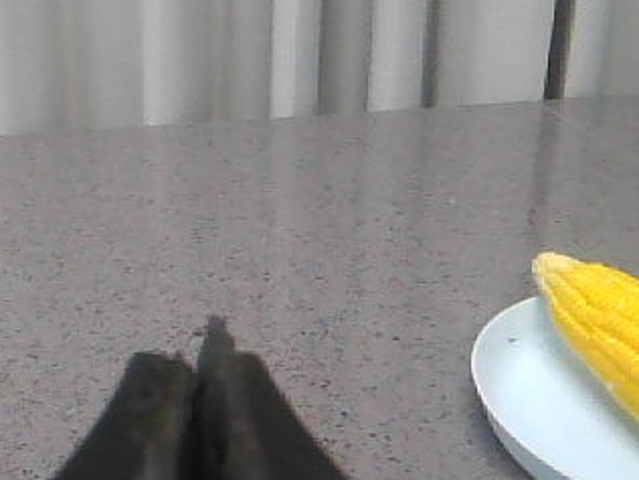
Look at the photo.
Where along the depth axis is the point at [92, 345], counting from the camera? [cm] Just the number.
48.2
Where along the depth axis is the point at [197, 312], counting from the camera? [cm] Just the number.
51.6
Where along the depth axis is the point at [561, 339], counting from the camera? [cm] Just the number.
49.3
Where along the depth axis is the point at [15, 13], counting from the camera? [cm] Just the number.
73.7
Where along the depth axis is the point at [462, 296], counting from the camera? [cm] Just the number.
54.7
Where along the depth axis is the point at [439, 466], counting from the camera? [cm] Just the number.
41.1
